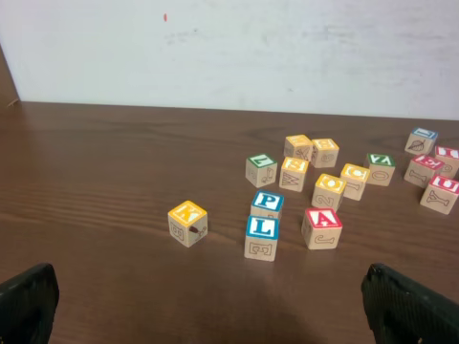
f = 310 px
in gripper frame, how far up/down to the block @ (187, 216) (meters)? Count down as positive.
0.106
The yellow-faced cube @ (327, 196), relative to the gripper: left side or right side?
right
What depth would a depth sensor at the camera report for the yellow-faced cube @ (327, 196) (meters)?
0.350
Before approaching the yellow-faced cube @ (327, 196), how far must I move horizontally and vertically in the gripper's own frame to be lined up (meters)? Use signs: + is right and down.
0.135, 0.106
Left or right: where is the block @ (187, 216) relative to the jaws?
left
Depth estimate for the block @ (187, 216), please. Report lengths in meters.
0.314
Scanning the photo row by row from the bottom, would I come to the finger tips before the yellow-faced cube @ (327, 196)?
yes
